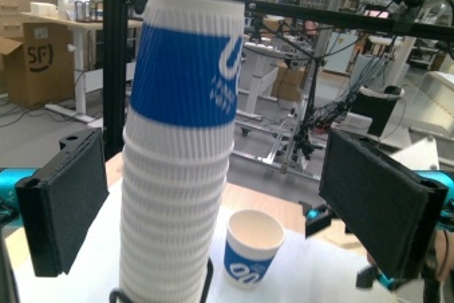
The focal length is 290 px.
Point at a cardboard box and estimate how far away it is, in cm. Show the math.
Position in the image: (36, 56)
Endpoints: (24, 26), (46, 102)
Span in the image = √((46 - 24)² + (102 - 26)²) = 79 px
Physical span ≈ 59.0 cm
Distance from the camera = focal length · physical span / span in the image = 290 · 59.0 / 79 = 216.6 cm
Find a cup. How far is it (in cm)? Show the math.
Position in the image: (255, 231)
Endpoints: (229, 279), (265, 213)
Span in the image = √((265 - 229)² + (279 - 213)²) = 75 px
Physical span ≈ 10.6 cm
Distance from the camera = focal length · physical span / span in the image = 290 · 10.6 / 75 = 41.0 cm
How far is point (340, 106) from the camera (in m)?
2.761
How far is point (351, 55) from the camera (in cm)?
456.4
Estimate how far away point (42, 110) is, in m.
2.318
